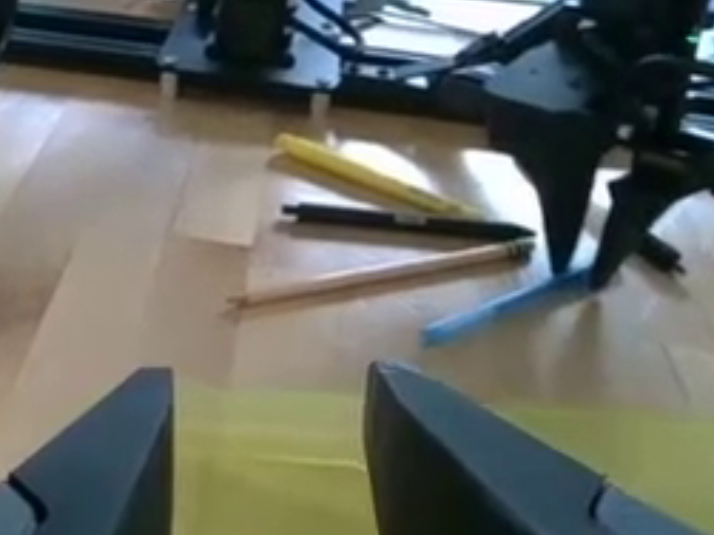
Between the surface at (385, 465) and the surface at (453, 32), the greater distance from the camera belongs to the surface at (453, 32).
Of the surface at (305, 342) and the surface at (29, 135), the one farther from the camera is the surface at (29, 135).
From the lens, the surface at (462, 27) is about 0.768 metres away.
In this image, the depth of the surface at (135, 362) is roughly 0.419 metres.
